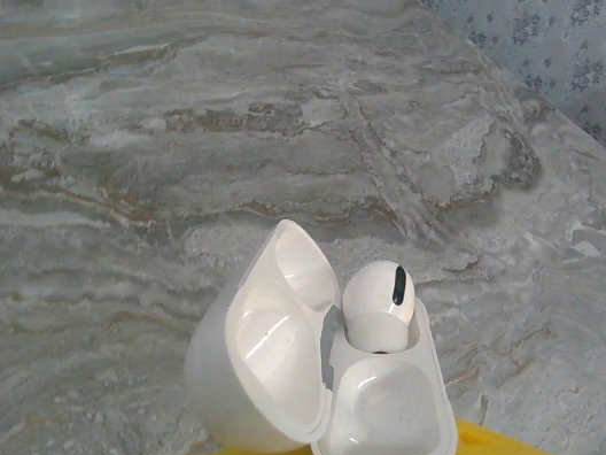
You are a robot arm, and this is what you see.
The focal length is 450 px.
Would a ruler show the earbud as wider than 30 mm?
Nope.
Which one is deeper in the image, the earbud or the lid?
Between the lid and the earbud, the object deeper in the scene is the earbud.
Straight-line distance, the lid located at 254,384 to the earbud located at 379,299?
The straight-line distance between the lid located at 254,384 and the earbud located at 379,299 is 29 mm.
